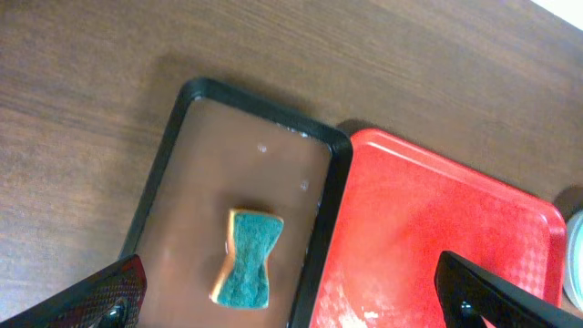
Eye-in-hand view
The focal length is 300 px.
Depth estimate for the surface at (149,257), please. (in m)

approx. 0.281 m

Range to the sponge at pixel (248,271) in m?

approx. 0.282 m

How far would I have to move to get from the surface at (140,32) to the surface at (128,307) in a straight line in m?

approx. 0.298 m

how far away is the sponge at pixel (248,271) from the surface at (254,138)
(in m)

approx. 0.138 m

What's the camera depth reading for the surface at (222,262) in m?

approx. 0.302 m

